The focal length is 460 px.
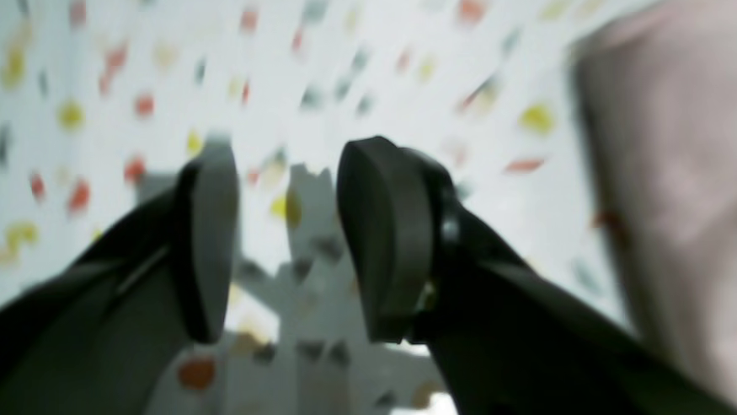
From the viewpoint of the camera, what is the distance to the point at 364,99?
179mm

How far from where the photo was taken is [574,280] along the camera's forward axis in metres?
0.170

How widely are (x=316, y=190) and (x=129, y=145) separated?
7.7cm

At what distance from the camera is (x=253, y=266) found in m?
0.167

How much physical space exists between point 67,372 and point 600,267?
0.166 m

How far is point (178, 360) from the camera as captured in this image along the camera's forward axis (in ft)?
0.525

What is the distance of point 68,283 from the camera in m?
0.063

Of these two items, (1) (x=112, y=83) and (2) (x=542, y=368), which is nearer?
(2) (x=542, y=368)

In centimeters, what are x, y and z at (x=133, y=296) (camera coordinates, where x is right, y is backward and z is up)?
(-3.9, -7.2, -1.5)

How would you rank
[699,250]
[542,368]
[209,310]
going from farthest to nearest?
[699,250] → [209,310] → [542,368]

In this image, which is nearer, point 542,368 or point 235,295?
point 542,368

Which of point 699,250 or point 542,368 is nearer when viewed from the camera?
point 542,368

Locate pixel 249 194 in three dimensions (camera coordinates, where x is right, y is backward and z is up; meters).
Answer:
(-0.046, -0.171, 0.005)

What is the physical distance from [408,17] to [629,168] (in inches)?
3.77

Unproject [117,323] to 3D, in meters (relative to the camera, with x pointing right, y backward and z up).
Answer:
(-0.040, -0.068, -0.018)

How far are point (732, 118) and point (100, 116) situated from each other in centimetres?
22.1

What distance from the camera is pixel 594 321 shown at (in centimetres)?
6.7

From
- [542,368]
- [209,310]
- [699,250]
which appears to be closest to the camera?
[542,368]

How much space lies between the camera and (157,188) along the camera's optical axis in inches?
6.63

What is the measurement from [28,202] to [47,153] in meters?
0.021

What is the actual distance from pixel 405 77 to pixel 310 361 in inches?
4.43

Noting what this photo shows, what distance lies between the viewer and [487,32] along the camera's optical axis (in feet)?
0.605

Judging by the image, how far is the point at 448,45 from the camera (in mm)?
183
